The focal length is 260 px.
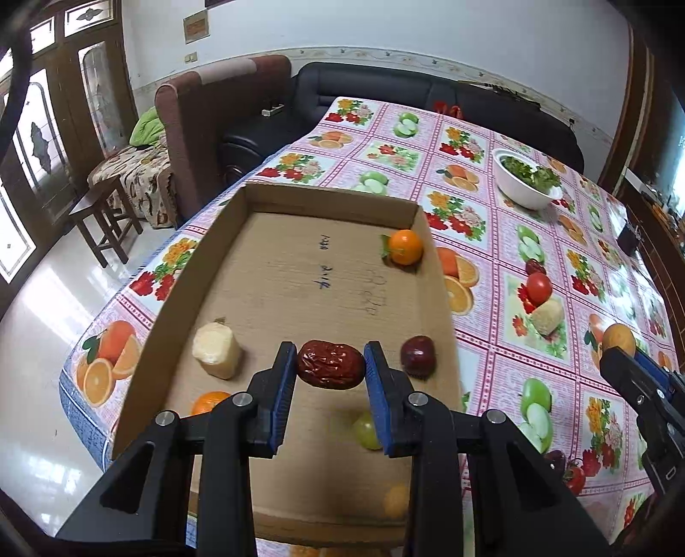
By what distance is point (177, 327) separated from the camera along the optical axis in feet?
0.60

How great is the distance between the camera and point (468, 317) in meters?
0.22

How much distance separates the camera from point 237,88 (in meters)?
1.08

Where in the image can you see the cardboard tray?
(274, 274)

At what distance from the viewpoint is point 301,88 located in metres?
1.30

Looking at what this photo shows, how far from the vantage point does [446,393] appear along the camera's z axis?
0.498 ft

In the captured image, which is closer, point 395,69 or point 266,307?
point 266,307

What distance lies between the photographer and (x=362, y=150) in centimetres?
42.5

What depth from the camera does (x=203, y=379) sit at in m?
0.17

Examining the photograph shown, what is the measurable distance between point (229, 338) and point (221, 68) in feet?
4.77

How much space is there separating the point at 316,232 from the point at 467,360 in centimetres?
19.6

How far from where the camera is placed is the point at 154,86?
5.708 feet

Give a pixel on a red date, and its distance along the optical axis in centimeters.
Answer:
[330, 364], 11.1 centimeters

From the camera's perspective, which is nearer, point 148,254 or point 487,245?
point 487,245

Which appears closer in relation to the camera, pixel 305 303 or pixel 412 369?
pixel 412 369

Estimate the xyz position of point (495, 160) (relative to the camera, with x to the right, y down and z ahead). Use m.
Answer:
(0.271, -0.198, 0.337)

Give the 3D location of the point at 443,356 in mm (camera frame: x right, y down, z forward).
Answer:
(81, 53, 170)

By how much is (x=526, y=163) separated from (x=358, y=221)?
1.254 feet

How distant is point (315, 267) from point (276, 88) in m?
1.68
